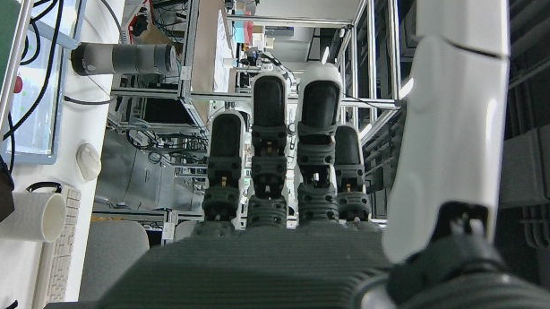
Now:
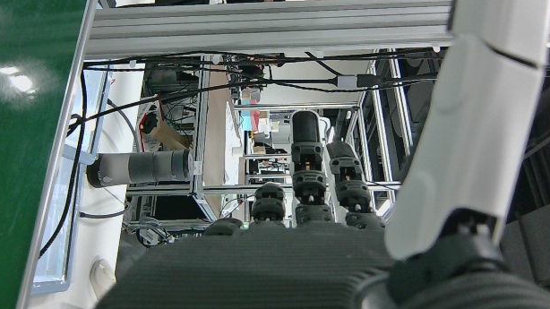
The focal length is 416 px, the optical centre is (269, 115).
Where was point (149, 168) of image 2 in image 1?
[132, 59]
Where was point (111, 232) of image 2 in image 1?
[97, 119]
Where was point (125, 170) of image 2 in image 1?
[109, 60]
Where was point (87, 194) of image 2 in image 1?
[72, 81]
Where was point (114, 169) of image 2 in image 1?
[98, 58]
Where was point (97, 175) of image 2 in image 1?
[81, 62]
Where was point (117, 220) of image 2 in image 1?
[103, 109]
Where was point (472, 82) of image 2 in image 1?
moved
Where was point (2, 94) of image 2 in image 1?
out of view
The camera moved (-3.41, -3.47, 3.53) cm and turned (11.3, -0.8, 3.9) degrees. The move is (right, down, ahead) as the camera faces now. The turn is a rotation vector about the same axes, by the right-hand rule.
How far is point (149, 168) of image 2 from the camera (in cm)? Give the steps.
In image 1: (132, 59)
Lens distortion: small
Corrected for the turn = (132, 59) rotated by (-11.3, 0.8, -3.9) degrees = (138, 151)
Disparity in y = 151 - 168 = -17 px
Pixels from centre = 151 - 115 = 36 px
Depth = (focal length · move down - pixels from centre · move ahead) / disparity = (416 · (-3.47) - 36 · 3.53) / (-17) = (-1443.52 - 127.08) / (-17) = -1570.6 / (-17) = 92.4 cm
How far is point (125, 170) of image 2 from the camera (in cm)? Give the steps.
In image 1: (109, 60)
Lens distortion: small
Corrected for the turn = (109, 60) rotated by (-11.3, 0.8, -3.9) degrees = (116, 153)
Disparity in y = 153 - 170 = -17 px
Pixels from centre = 153 - 115 = 38 px
Depth = (focal length · move down - pixels from centre · move ahead) / disparity = (416 · (-3.47) - 38 · 3.53) / (-17) = (-1443.52 - 134.14) / (-17) = -1577.66 / (-17) = 92.8 cm
